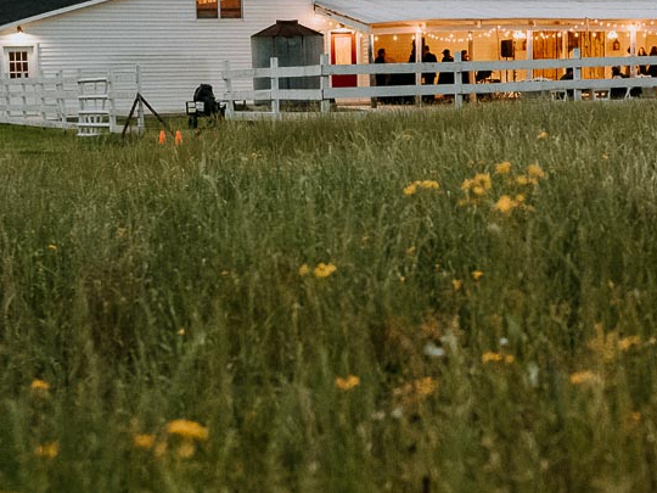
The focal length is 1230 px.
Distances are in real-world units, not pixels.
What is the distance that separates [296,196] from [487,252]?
5.56 ft

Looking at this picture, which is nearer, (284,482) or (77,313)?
(284,482)

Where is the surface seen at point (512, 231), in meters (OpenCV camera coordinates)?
(0.78, -0.06, 5.12)

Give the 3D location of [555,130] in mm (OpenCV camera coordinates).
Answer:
(1989, -1014, 10618)

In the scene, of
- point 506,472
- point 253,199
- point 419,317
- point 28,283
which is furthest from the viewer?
point 253,199

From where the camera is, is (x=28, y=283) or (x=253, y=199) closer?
(x=28, y=283)

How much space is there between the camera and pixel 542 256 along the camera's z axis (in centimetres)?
495

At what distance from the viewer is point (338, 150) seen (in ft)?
33.9

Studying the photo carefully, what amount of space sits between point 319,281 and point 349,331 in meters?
0.52

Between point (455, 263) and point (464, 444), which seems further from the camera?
point (455, 263)

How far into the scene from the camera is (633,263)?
15.9 ft

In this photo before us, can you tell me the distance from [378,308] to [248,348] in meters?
0.55

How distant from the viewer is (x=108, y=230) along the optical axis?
618cm

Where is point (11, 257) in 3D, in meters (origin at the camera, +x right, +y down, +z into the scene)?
(-1.41, 0.05, 5.79)

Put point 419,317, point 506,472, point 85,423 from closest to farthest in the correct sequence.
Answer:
point 506,472 < point 85,423 < point 419,317

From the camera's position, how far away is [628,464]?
9.50ft

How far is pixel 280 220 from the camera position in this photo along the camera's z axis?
19.2ft

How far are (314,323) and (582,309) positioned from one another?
96cm

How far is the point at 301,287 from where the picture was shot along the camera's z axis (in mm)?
4905

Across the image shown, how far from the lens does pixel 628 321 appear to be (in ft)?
13.7

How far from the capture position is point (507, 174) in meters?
6.42

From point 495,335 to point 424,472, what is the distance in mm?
1190

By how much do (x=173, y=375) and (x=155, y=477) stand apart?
1060 millimetres
